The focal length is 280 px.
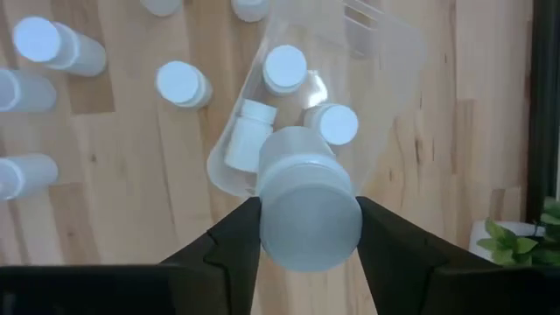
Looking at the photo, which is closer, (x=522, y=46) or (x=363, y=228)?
(x=363, y=228)

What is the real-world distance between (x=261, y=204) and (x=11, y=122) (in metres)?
0.35

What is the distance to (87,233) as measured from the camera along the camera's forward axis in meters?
0.33

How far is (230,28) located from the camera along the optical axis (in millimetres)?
308

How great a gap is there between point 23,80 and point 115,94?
74 millimetres

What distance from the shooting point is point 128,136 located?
31.4 cm

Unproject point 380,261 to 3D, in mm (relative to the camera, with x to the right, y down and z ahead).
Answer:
(28, 29, 81)

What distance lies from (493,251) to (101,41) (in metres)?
0.45

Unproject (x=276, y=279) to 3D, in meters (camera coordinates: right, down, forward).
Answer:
(-0.006, 0.150, 0.354)

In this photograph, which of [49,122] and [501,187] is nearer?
[49,122]

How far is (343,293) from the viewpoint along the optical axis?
0.36 metres

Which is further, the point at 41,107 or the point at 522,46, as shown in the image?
the point at 522,46

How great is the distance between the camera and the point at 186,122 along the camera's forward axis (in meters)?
0.32

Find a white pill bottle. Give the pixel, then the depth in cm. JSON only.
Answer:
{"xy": [305, 206], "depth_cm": 9.4}

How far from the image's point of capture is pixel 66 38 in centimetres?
24.1

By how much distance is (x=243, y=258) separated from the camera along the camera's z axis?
0.242ft

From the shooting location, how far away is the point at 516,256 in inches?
10.29

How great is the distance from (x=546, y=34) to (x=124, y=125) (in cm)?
49.3

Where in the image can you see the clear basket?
(384, 52)
